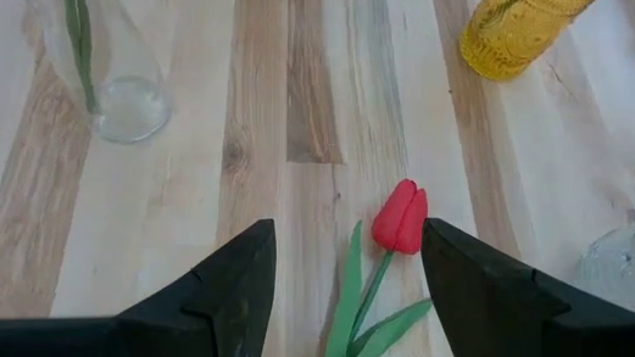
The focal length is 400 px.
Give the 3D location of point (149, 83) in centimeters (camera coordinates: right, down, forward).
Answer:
(-11.5, -6.5, 26.3)

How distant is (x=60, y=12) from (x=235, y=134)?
127 millimetres

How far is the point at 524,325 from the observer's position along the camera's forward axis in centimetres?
6.2

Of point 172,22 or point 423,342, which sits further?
point 172,22

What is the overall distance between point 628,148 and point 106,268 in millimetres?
399

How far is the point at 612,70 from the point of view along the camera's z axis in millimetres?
353

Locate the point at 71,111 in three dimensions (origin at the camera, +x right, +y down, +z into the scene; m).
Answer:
(-0.171, -0.047, 0.267)

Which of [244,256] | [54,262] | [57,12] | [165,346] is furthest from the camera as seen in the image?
[54,262]

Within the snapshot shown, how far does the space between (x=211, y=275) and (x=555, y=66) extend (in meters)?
0.379

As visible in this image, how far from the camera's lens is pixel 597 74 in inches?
13.72

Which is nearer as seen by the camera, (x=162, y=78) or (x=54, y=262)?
(x=54, y=262)

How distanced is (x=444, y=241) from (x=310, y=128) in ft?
0.682

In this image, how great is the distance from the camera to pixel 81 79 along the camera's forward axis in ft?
0.719

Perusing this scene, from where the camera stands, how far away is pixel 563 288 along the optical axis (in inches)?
2.63

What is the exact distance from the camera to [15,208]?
0.777ft

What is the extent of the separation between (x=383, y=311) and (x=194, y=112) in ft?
0.612

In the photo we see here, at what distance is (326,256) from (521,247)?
13.8 cm

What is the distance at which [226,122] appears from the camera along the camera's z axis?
28.0 centimetres

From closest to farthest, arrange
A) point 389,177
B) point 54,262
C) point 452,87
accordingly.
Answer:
point 54,262 < point 389,177 < point 452,87

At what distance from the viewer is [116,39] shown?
0.210m

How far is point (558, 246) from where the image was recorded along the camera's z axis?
0.911 ft

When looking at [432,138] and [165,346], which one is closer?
[165,346]

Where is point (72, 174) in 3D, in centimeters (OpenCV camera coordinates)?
(-15.9, -0.2, 25.0)
